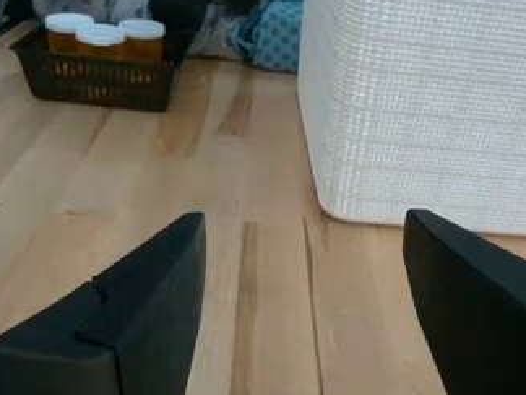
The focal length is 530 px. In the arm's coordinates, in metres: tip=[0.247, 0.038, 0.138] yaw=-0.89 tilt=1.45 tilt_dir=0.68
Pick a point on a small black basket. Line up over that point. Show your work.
Small black basket: at (68, 78)
Going straight down, the gripper lands: below the image
Error right in the image ≈ -0.186 m
Error up in the image ≈ 0.373 m
Image right, in the arm's axes = (cos(yaw), sin(yaw)) = (cos(-0.89), sin(-0.89)) = (0.629, -0.777)
Image up, in the arm's axes = (-sin(yaw), cos(yaw)) = (0.777, 0.629)
Move = error right × image right + error up × image up = -0.186 × (0.629, -0.777) + 0.373 × (0.777, 0.629) = (0.173, 0.379) m
New position = tip + move = (0.247, 0.038) + (0.173, 0.379) = (0.420, 0.417) m
Distance to move = √(0.173² + 0.379²) = 0.417 m
Already lined up (within 0.02 m)? 0.417 ≥ 0.02, so no
